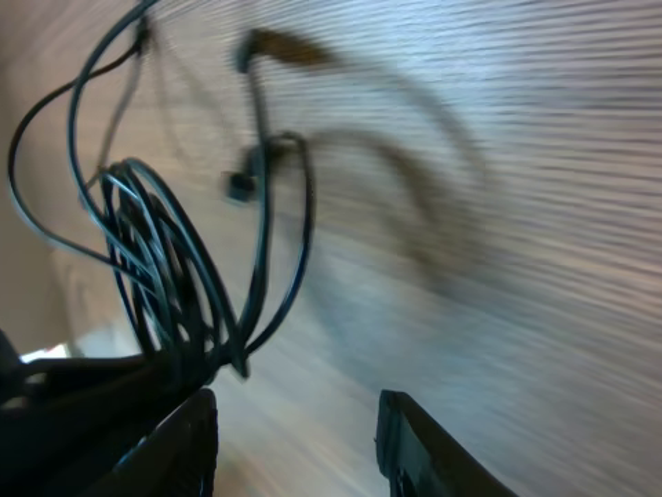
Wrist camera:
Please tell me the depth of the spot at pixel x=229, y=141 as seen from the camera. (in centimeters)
around 24.3 cm

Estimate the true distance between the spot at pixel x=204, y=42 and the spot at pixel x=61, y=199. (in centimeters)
around 46.6 cm

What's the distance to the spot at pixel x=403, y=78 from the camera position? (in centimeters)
around 15.3 cm

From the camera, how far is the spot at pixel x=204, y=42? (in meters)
around 0.233 m

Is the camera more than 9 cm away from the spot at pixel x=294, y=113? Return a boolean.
true

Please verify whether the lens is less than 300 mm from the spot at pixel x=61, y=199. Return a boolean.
false

